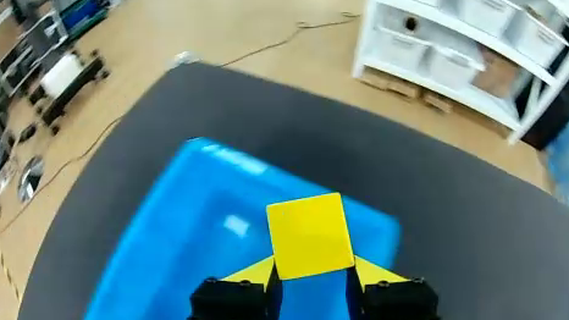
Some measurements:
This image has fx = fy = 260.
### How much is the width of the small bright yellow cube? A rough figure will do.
The small bright yellow cube: about 33mm.

